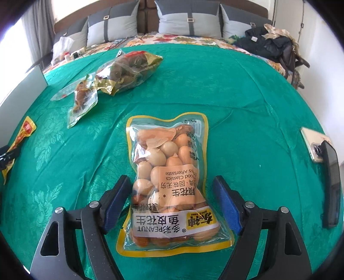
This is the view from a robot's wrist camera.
Prompt: Nearer to camera: the gold bag near (128, 68), or the peanut pack near (169, 174)?
Response: the peanut pack

Prompt: Nearer to camera: the green tablecloth near (215, 90), or point (223, 165)?
Response: point (223, 165)

Prompt: Nearer to camera: point (208, 135), or point (151, 206)?
Response: point (151, 206)

Prompt: Nearer to camera: point (215, 33), or point (68, 148)?
Response: point (68, 148)

Prompt: Depth of point (231, 200) from the viewer?
Response: 7.6 centimetres

Prompt: Is point (140, 222) less than 13 centimetres from the camera?
Response: yep

Prompt: how far is it the green tablecloth near (215, 90) to point (223, 165)
Response: 13.6 centimetres

